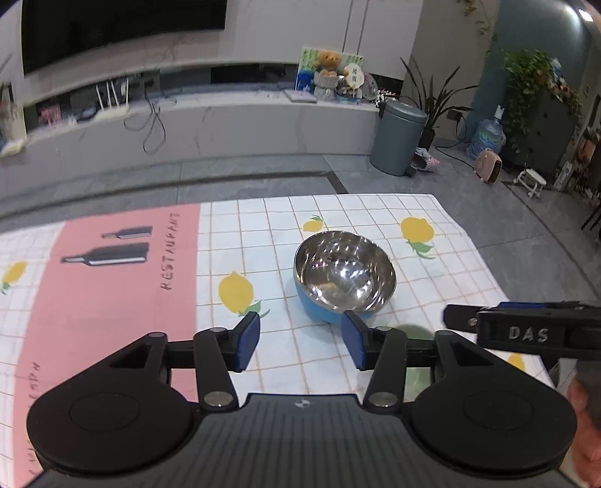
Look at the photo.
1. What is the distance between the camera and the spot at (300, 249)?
That's 0.34 m.
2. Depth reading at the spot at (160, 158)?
Its depth is about 1.26 m.
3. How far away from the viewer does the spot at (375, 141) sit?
I'd estimate 1.50 m.
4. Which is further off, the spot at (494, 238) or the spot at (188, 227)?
Probably the spot at (494, 238).
